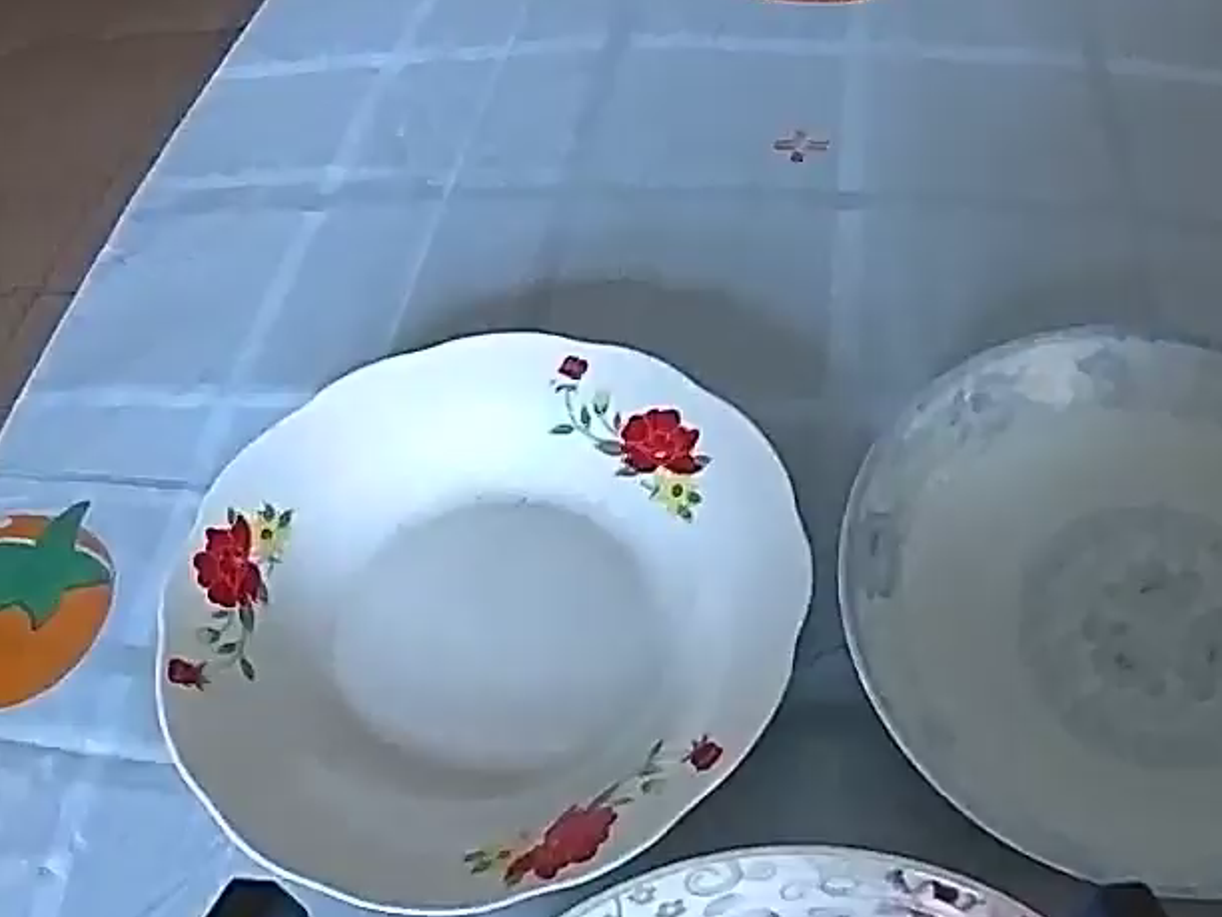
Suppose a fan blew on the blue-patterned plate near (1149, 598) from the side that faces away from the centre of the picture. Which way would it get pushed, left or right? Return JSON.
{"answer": "left"}
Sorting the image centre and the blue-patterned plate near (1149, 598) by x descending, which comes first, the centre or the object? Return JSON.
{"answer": "the object"}
